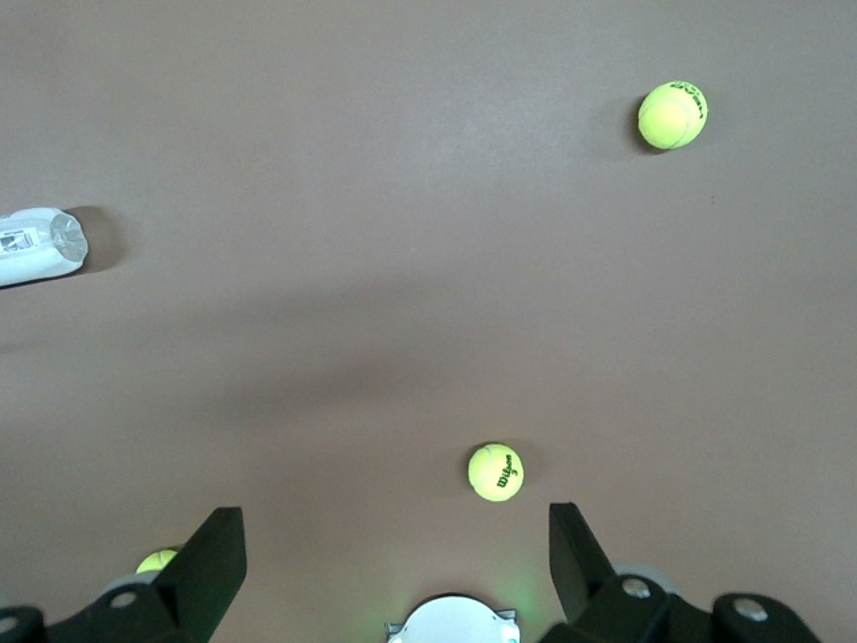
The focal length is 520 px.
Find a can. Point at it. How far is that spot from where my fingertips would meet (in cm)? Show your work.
Where the fingertips would meet: at (397, 512), depth ≈ 16.4 cm
Can: at (34, 244), depth ≈ 54.6 cm
Ahead = object depth - fingertip depth = 54.6 - 16.4 = 38.2 cm
Right of the fingertips ≈ -41.2 cm
Down from the fingertips ≈ -14.4 cm
Straight-line distance = sqrt(ahead^2 + right^2 + down^2) = sqrt(38.2^2 + (-41.2)^2 + (-14.4)^2) = 58.0 cm
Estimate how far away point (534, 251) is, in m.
0.61
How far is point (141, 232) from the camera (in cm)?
60.5
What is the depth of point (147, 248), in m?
0.61
